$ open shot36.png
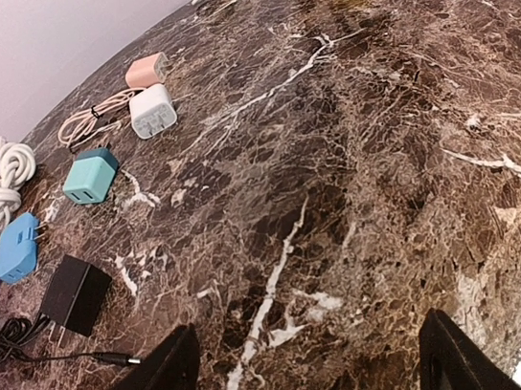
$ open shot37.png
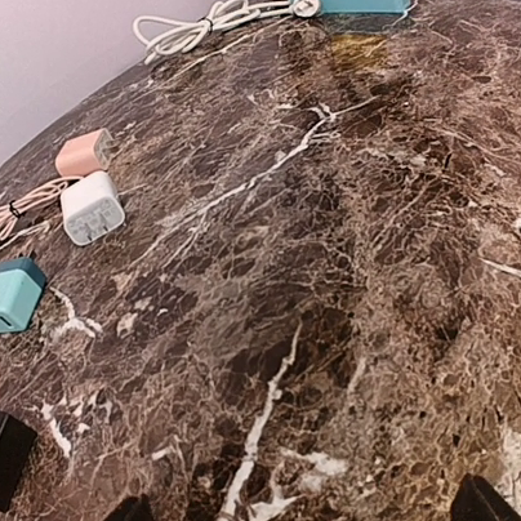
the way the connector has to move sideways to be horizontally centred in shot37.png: right.
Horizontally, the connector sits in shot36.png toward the left.
